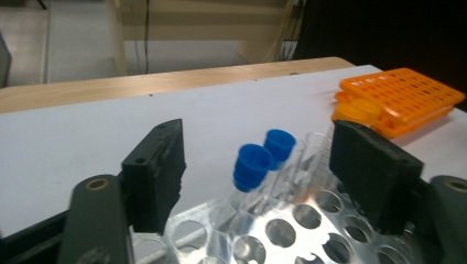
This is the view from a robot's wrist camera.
Looking at the picture, what's the actual width of the blue cap at (254, 160)?
Answer:
14 mm
Need to know how long the blue cap at (254, 160) is before moving on.
Answer:
23 mm
Estimate the camera's range to the blue cap at (254, 160).
Answer:
110 mm
